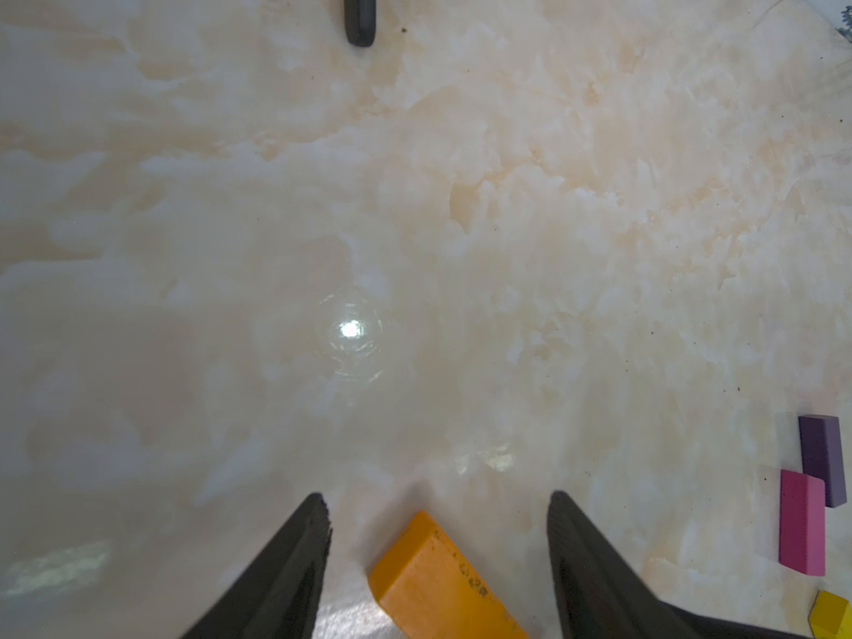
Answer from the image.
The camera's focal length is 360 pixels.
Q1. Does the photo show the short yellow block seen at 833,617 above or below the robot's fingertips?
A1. Below

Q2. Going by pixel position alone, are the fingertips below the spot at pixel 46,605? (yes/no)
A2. No

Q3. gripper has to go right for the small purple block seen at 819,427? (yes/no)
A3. Yes

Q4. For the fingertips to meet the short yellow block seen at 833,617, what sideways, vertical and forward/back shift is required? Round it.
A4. Right 29 cm / down 21 cm / forward 7 cm

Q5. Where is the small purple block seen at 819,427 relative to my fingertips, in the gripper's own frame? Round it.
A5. Right 29 cm / down 11 cm / forward 14 cm

